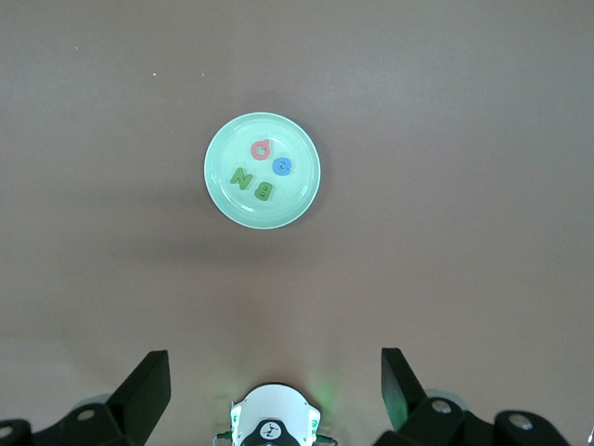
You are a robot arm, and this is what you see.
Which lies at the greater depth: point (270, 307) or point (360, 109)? Point (270, 307)
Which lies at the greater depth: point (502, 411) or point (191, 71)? Point (502, 411)
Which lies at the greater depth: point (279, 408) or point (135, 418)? Point (279, 408)
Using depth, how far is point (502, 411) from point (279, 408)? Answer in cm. 46.8 cm
